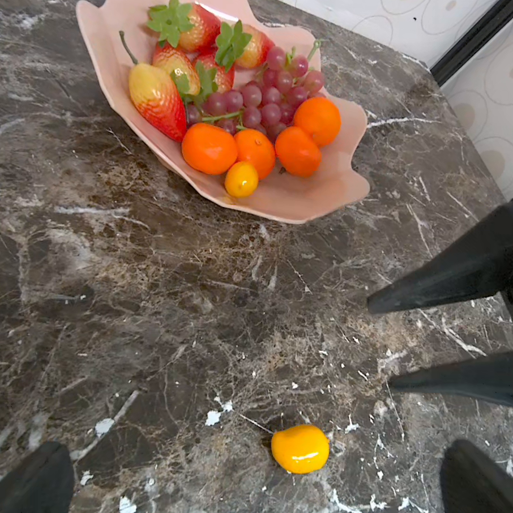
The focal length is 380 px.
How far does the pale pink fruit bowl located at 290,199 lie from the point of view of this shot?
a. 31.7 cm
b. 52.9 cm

a

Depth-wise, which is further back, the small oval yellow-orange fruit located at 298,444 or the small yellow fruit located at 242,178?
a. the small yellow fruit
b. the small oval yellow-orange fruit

a

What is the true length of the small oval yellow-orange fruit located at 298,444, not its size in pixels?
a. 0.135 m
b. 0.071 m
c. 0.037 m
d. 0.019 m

c

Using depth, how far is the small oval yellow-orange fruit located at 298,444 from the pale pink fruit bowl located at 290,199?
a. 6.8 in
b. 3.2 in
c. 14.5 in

a

